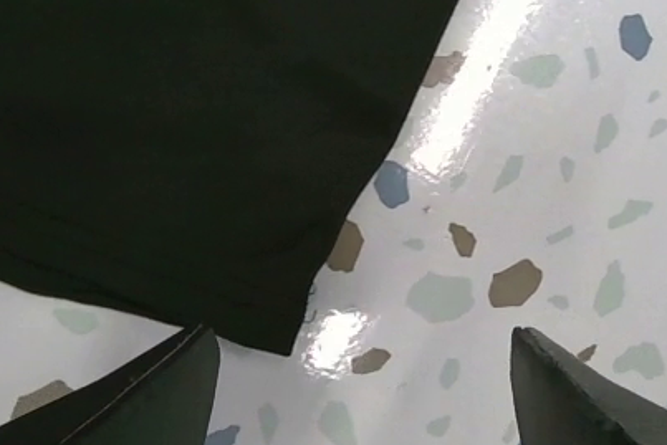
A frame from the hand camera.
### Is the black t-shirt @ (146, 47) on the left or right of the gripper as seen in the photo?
left

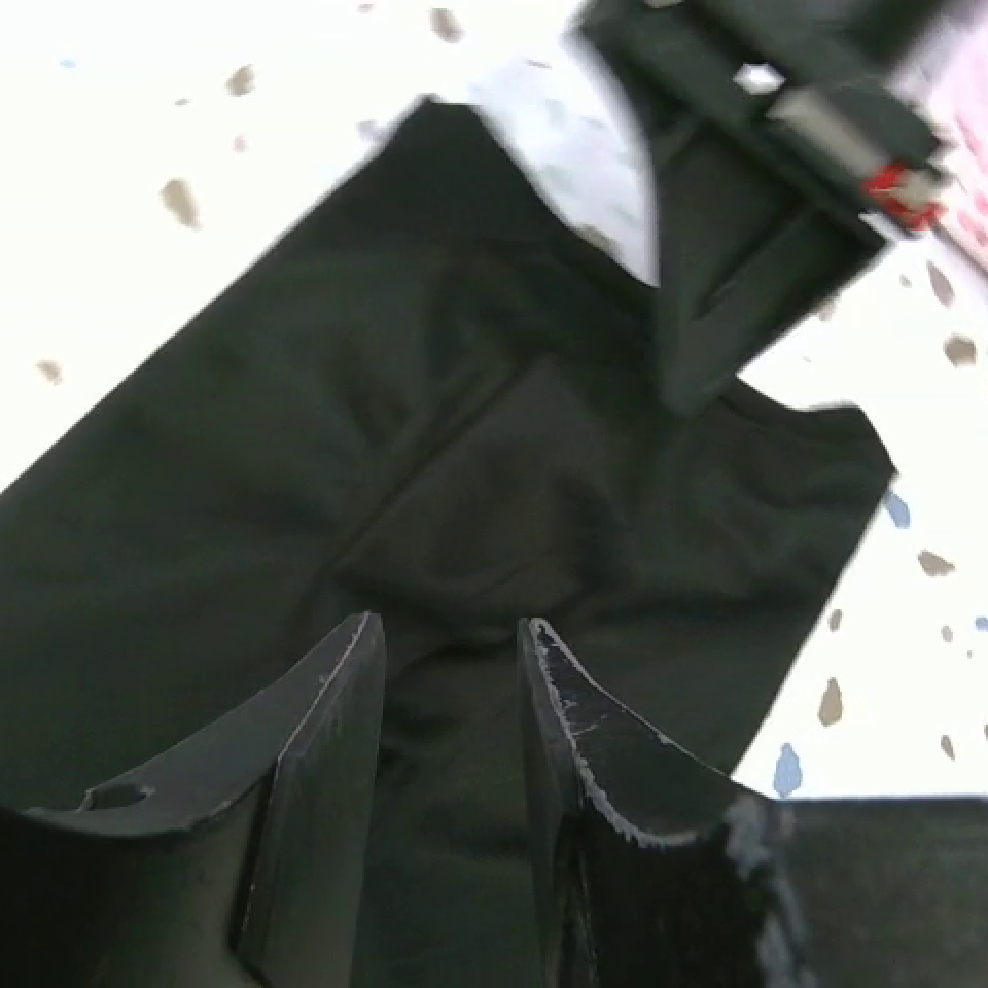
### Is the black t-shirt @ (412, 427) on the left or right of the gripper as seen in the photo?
left

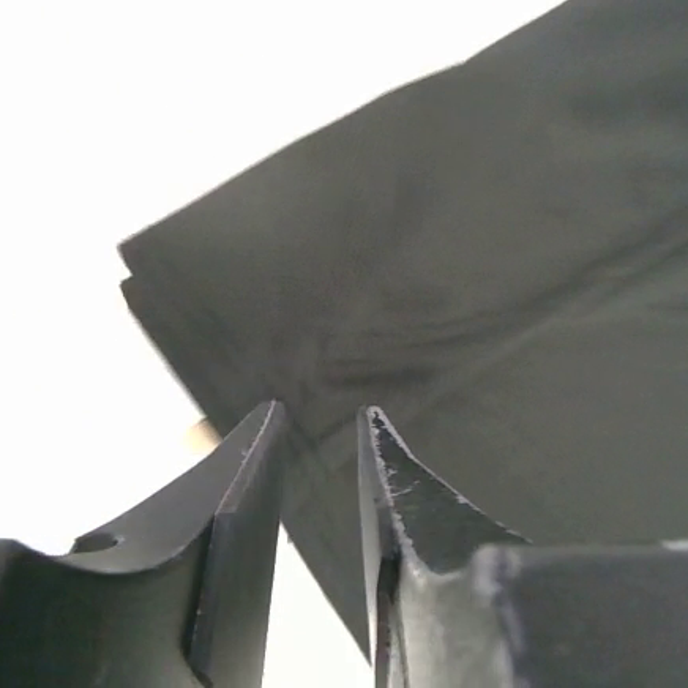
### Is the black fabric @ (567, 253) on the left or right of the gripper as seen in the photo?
right

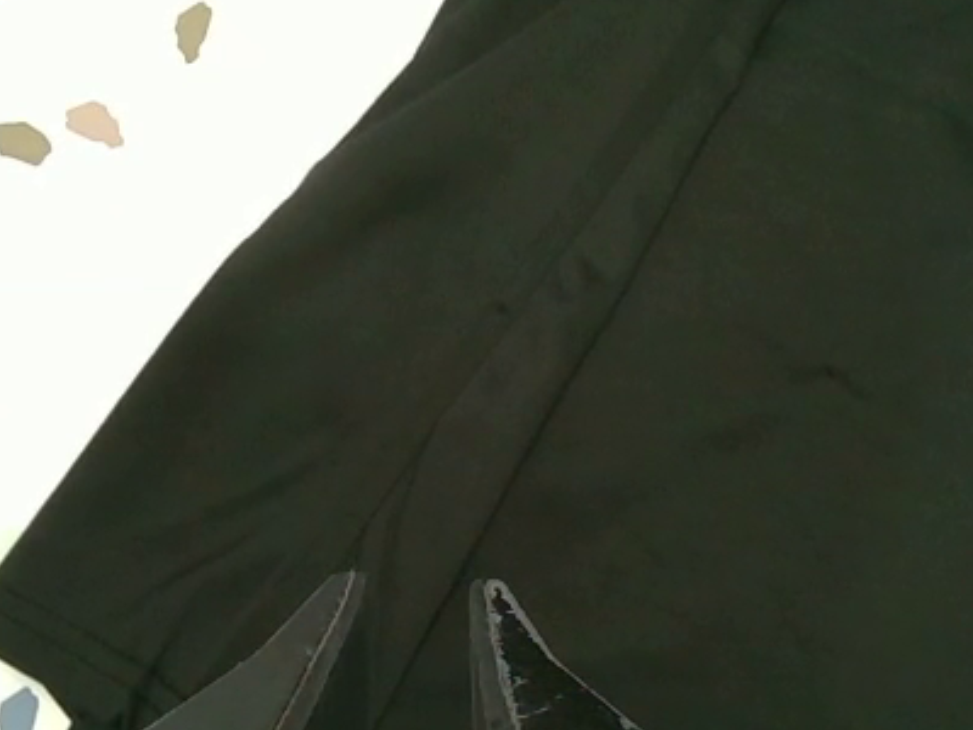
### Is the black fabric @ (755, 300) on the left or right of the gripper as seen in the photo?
right

